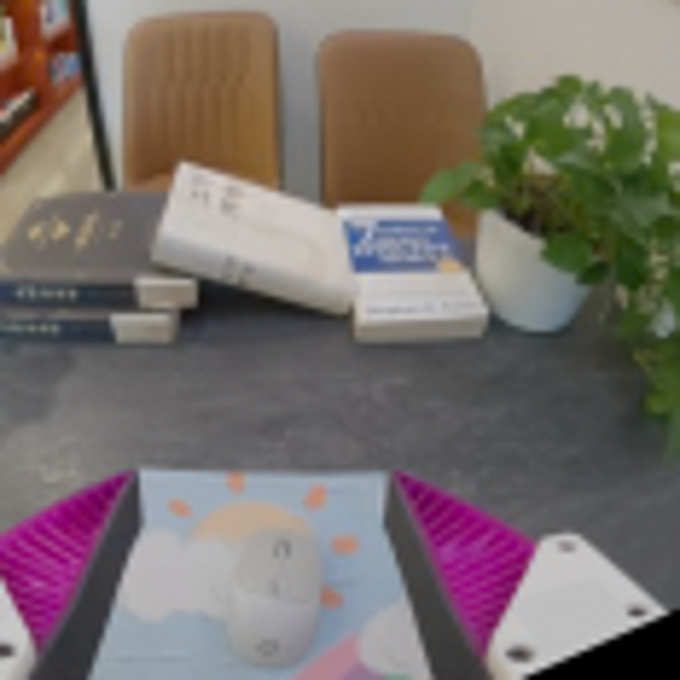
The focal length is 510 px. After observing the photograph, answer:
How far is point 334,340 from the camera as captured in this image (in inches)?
20.62

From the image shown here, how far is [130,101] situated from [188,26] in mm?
252

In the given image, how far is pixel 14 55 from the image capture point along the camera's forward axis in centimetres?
227.9

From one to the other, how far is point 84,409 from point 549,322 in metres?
0.492

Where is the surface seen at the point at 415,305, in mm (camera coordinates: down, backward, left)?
(-35, -524, -79)

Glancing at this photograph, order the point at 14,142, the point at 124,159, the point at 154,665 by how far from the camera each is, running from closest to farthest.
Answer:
the point at 154,665 → the point at 124,159 → the point at 14,142

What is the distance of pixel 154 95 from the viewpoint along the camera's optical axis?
1.140 m

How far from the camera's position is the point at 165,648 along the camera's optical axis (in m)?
0.298

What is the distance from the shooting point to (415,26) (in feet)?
4.030

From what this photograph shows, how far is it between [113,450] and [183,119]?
1.056 m

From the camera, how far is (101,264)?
47.8cm

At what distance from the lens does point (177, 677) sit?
28.4 centimetres

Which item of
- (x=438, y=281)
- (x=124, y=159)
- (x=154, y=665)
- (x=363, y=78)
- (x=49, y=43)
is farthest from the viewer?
(x=49, y=43)

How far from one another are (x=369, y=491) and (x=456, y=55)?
38.87 inches

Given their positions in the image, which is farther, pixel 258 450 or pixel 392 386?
pixel 392 386

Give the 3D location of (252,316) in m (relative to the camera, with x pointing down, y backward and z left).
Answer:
(-0.024, -0.537, 0.092)

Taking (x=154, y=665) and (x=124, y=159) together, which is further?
(x=124, y=159)

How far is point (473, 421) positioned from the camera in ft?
1.531

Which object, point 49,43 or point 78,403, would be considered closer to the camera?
point 78,403

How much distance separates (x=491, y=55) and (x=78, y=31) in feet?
3.810

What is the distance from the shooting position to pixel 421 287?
543 millimetres

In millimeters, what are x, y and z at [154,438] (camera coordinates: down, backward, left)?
(90, -421, 160)

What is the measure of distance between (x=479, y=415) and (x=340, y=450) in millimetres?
139
